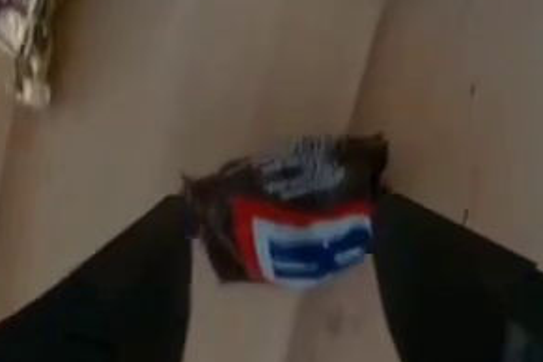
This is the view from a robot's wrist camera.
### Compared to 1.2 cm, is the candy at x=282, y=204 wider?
yes

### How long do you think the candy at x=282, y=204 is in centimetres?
3.7

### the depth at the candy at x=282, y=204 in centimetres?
11.5

